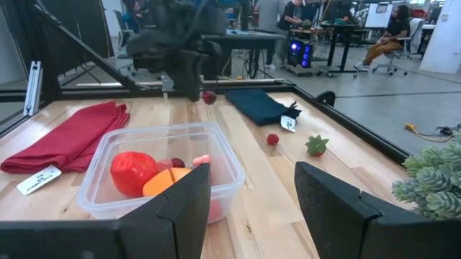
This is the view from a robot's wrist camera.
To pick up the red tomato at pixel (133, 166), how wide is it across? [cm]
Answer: About 5.2 centimeters
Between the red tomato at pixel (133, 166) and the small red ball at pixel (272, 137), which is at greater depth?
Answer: The small red ball
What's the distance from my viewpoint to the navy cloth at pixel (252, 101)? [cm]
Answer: About 64.6 centimeters
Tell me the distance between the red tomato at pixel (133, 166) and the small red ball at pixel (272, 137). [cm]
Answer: About 26.6 centimeters
